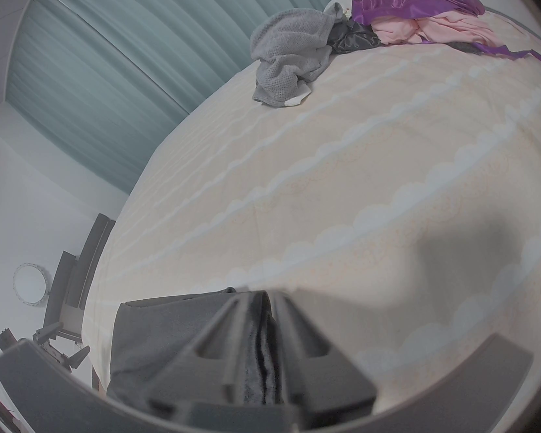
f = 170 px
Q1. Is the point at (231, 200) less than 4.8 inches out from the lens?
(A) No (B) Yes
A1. (A)

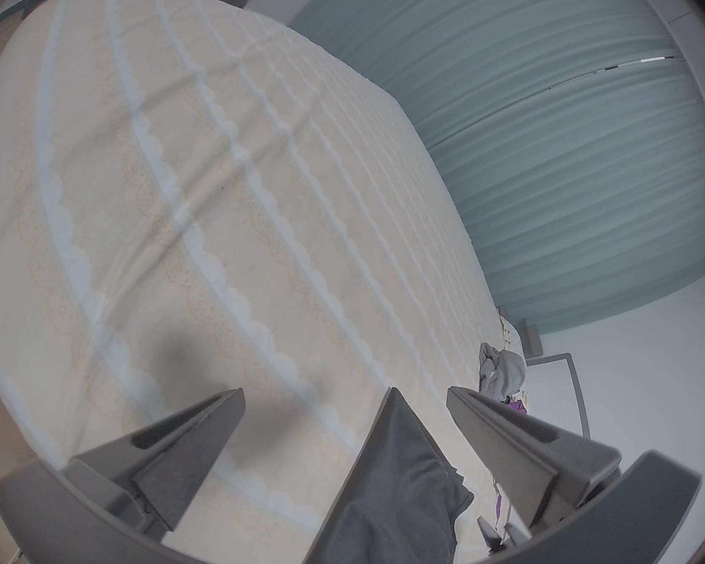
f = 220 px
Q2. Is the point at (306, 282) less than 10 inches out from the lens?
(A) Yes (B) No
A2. (A)

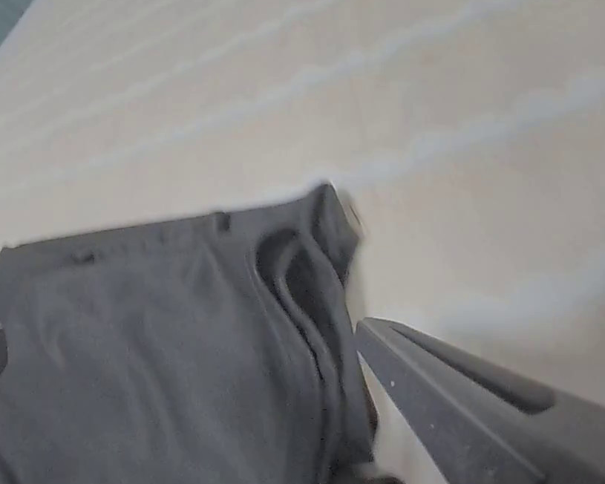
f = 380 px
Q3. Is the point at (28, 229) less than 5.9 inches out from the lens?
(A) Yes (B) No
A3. (B)

